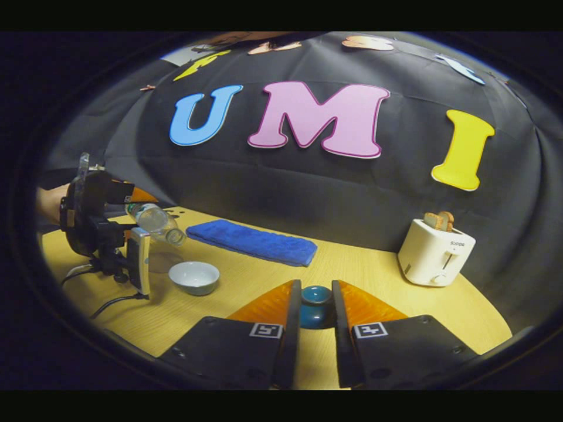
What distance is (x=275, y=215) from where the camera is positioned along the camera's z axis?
585 millimetres

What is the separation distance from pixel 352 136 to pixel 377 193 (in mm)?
196

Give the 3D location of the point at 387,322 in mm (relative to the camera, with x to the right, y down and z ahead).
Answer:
(48, 61, 56)

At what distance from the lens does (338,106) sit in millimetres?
393

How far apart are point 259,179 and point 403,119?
489 millimetres

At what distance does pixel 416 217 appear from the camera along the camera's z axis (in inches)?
16.61

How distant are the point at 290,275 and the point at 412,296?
0.275 m

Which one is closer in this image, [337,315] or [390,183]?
[337,315]

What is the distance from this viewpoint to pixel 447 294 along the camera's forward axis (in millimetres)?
226

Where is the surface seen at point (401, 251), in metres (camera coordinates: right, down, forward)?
(0.353, 0.135, 0.427)

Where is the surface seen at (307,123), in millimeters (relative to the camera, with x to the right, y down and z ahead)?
(58, -285, 442)

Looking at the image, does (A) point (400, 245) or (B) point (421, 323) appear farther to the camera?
(A) point (400, 245)

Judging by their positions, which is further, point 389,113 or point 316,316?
point 389,113

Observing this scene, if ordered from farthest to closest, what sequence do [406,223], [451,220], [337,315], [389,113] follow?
[406,223]
[389,113]
[451,220]
[337,315]

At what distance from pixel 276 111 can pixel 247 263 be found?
0.482 m

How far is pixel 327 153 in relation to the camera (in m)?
0.458

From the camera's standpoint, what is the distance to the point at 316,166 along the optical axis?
0.482 m

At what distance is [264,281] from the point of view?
0.311 m

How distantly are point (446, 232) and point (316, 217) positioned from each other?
1.262ft

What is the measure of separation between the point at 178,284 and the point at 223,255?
176 millimetres

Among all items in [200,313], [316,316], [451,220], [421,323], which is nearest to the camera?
[421,323]

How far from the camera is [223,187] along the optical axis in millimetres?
617

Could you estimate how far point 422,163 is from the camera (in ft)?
1.197
